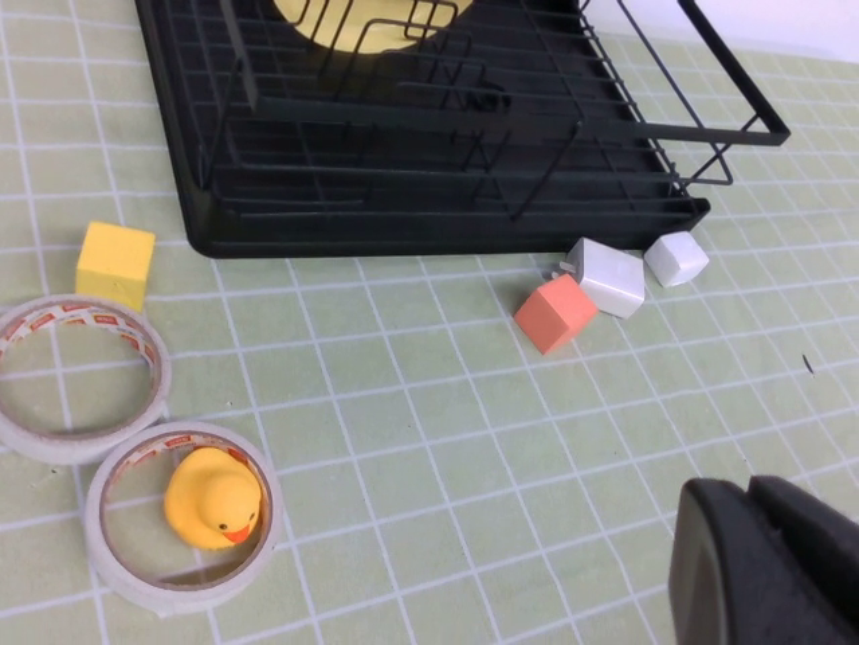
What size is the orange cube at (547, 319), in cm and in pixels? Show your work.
Physical size ≈ 5.0 cm
Edge pixels: (528, 335), (583, 290)
Size in pixels = √((583 − 528)² + (335 − 290)²) = 71 px
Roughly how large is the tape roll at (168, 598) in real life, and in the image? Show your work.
Physical size ≈ 9.4 cm
Edge pixels: (138, 605), (225, 430)
Size in pixels = √((225 − 138)² + (605 − 430)²) = 195 px
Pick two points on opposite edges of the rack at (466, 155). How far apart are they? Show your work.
Physical size ≈ 45.0 cm
Edge pixels: (165, 128), (785, 128)
Size in pixels = 785 − 165 = 620 px
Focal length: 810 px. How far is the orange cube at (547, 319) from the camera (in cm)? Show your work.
Distance = focal length × physical size / size in pixels = 810 × 5.0 / 71 = 57.0 cm
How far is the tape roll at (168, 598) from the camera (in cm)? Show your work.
Distance = focal length × physical size / size in pixels = 810 × 9.4 / 195 = 39.0 cm
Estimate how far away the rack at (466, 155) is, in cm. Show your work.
Distance = focal length × physical size / size in pixels = 810 × 45.0 / 620 = 58.8 cm
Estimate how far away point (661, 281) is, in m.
0.669
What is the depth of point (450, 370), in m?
0.535
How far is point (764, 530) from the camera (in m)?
0.094
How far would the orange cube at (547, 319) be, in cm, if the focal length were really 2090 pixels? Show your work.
Distance = focal length × physical size / size in pixels = 2090 × 5.0 / 71 = 147.2 cm
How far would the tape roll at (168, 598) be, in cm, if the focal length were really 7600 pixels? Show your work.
Distance = focal length × physical size / size in pixels = 7600 × 9.4 / 195 = 366.4 cm
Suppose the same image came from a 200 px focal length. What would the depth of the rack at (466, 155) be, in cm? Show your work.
Distance = focal length × physical size / size in pixels = 200 × 45.0 / 620 = 14.5 cm
